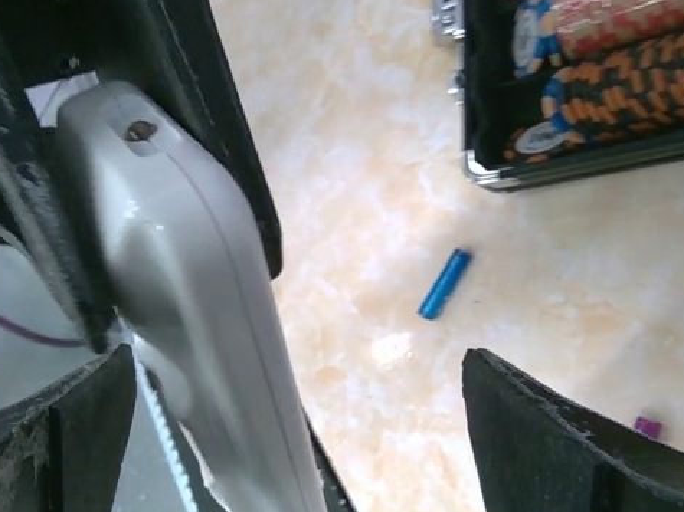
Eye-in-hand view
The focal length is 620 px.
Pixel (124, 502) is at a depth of 49.2 cm.
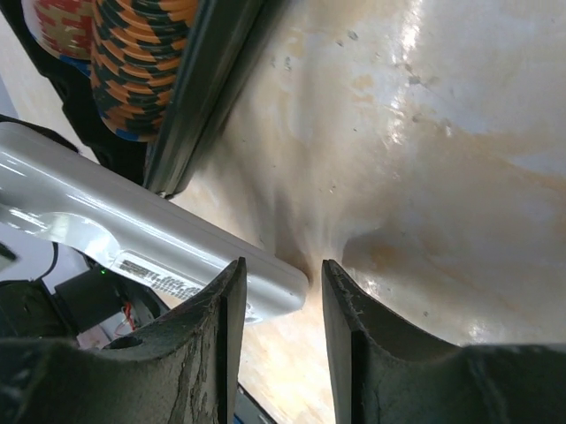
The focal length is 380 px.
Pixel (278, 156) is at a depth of 15.2 cm.
